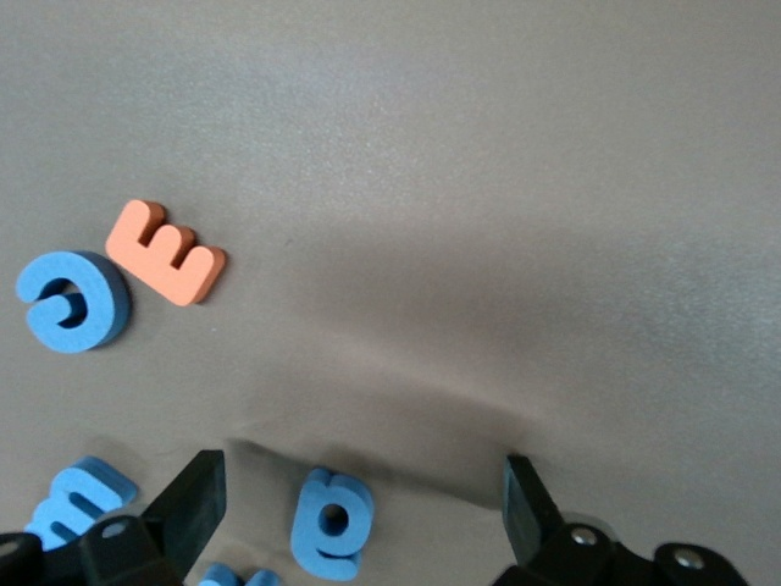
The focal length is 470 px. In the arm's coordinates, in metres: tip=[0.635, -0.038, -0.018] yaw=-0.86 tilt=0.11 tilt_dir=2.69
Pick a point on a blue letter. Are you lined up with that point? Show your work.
Blue letter: at (330, 523)
Spot straight below the gripper: (364, 477)
Offset right in the picture ≈ -0.010 m
Offset up in the picture ≈ -0.010 m
Picture right, in the arm's axes = (cos(yaw), sin(yaw)) = (cos(-0.86), sin(-0.86)) = (0.652, -0.758)
Picture up, in the arm's axes = (-sin(yaw), cos(yaw)) = (0.758, 0.652)
Move = offset right × picture right + offset up × picture up = -0.010 × (0.652, -0.758) + (-0.010) × (0.758, 0.652) = (-0.014, 0.001) m
New position = tip + move = (0.635, -0.038) + (-0.014, 0.001) = (0.621, -0.037) m
Length of the move = √((-0.014)² + 0.001²) = 0.014 m
Lined up (within 0.02 m)? 0.014 < 0.02, so yes
